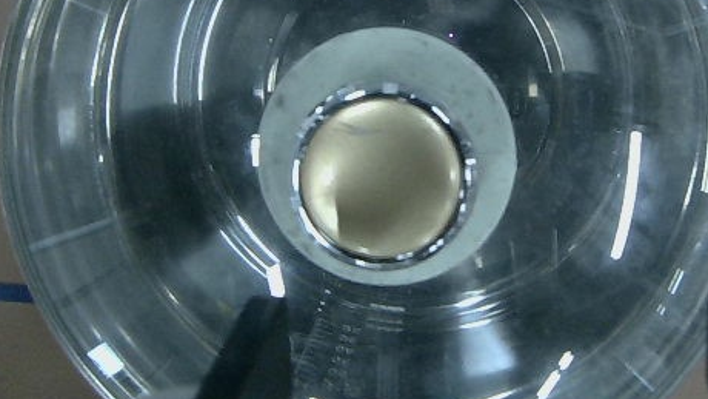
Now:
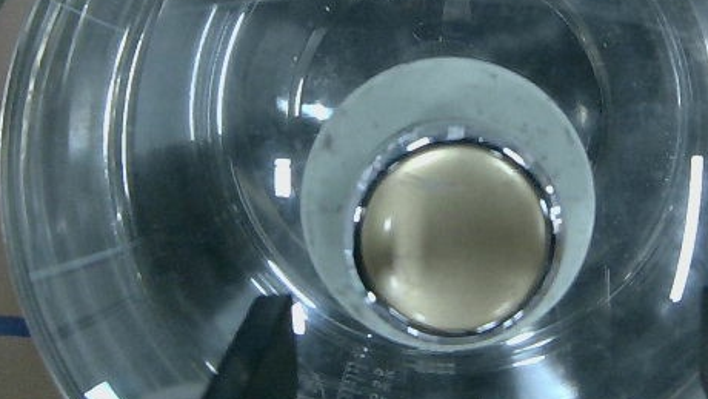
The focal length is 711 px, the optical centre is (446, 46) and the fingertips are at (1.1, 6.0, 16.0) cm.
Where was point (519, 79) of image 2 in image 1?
[448, 46]
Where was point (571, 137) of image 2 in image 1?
[494, 98]
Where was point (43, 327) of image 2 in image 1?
[45, 294]
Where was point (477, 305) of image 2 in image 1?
[402, 235]
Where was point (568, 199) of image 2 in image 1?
[492, 152]
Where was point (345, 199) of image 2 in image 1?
[291, 148]
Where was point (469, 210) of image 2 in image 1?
[394, 153]
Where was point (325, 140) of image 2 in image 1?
[278, 100]
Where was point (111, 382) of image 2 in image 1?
[110, 344]
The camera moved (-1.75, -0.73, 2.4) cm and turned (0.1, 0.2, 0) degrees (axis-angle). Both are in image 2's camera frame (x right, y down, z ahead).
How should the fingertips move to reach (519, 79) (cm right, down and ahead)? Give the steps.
In image 1: (448, 46)
Lens distortion: small
Without the rotation = (448, 46) rotated by (-0.1, -0.2, 0) degrees = (446, 47)
Parallax in x = 446 - 519 = -73 px
Pixels from centre = 446 - 446 = 0 px
Depth = (focal length × move right - pixels from centre × move ahead) / parallax = (711 × (-1.75) - 0 × 2.4) / (-73) = (-1244.25 - 0) / (-73) = -1244.25 / (-73) = 17.0 cm
Right of the camera = (x - centre x) × depth / focal length = (519 - 446) × 17.0 / 711 = 1.7 cm
Down from the camera = (y - centre y) × depth / focal length = (79 - 46) × 17.0 / 711 = 0.8 cm
From the fingertips = (right, down, depth) - fingertips = (1.7, 0.8, 17.0) - (1.1, 6.0, 16.0) = (0.6, -5.2, 1.0) cm
Between the fingers? no
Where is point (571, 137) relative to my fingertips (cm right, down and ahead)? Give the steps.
In image 1: (494, 98)
Lens distortion: small
Without the rotation = (494, 98) rotated by (-0.1, -0.2, 0) degrees = (492, 99)
Parallax in x = 492 - 571 = -79 px
Pixels from centre = 492 - 446 = 46 px
Depth = (focal length × move right - pixels from centre × move ahead) / parallax = (711 × (-1.75) - 46 × 2.4) / (-79) = (-1244.25 - 110.4) / (-79) = -1354.65 / (-79) = 17.1 cm
Right of the camera = (x - centre x) × depth / focal length = (571 - 446) × 17.1 / 711 = 3.0 cm
Down from the camera = (y - centre y) × depth / focal length = (137 - 46) × 17.1 / 711 = 2.2 cm
From the fingertips = (right, down, depth) - fingertips = (3.0, 2.2, 17.1) - (1.1, 6.0, 16.0) = (1.9, -3.8, 1.1) cm
Between the fingers? no
